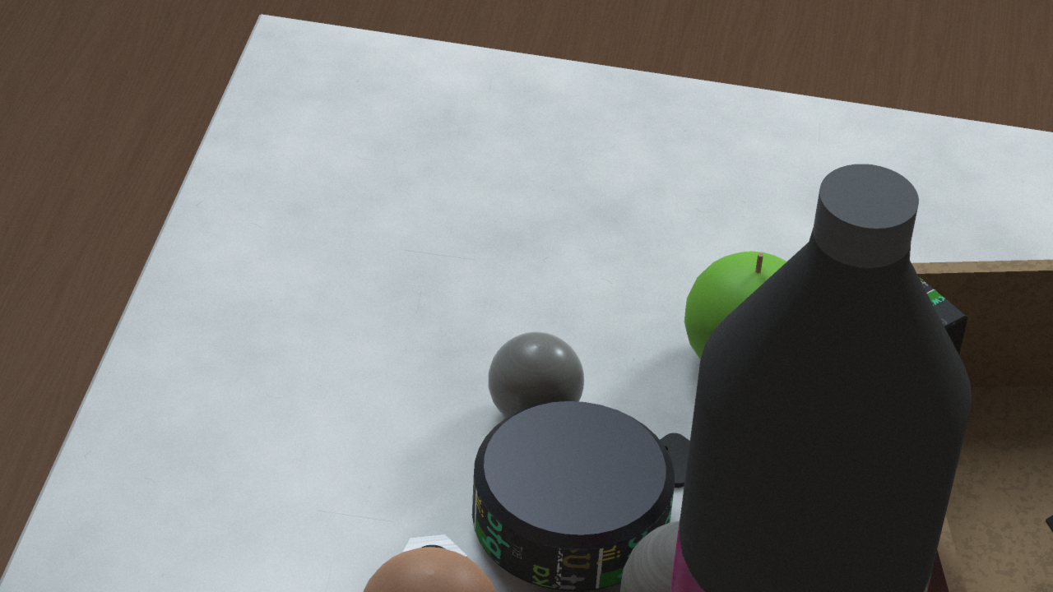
* **camera range gap the can seen at 569,493 over the bottle seen at 827,413:** 0.263 m
* **the ball seen at 534,372 observed depth:** 1.056 m
* **closer: the point at 886,98 or the point at 675,444:** The point at 675,444
